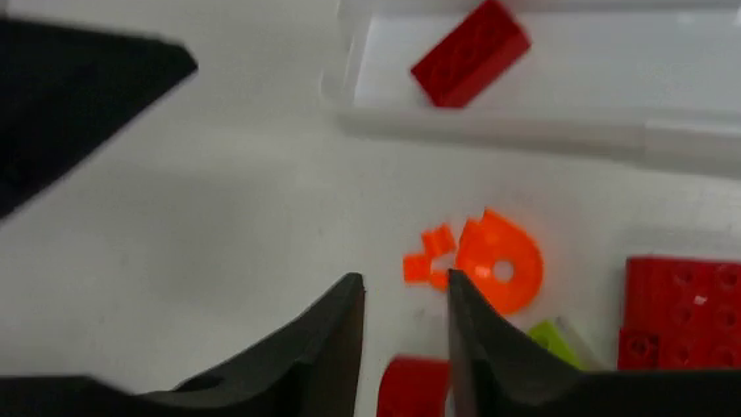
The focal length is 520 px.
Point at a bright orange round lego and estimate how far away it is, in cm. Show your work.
Pixel: (492, 241)
Opposite edges: (466, 224), (534, 295)
Size in the image = sqrt((534 - 466)^2 + (295 - 224)^2) = 98 px
Real size: about 5.2 cm
Depth = focal length * real size / size in the image = 520 * 5.2 / 98 = 27.6 cm
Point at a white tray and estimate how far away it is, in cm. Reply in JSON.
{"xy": [703, 59], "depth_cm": 25.8}
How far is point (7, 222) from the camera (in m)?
0.47
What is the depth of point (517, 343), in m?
0.09
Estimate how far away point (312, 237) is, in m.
0.34
